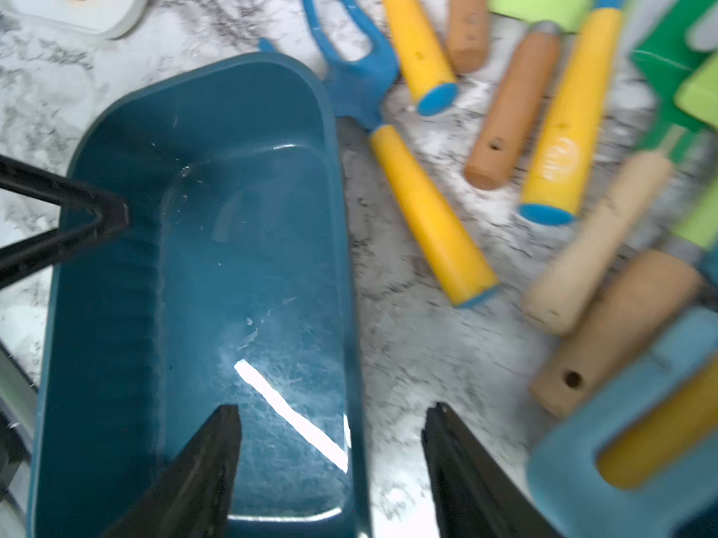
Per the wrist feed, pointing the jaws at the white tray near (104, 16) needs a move up.
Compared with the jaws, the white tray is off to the left.
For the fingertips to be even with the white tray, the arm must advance 318 millimeters.
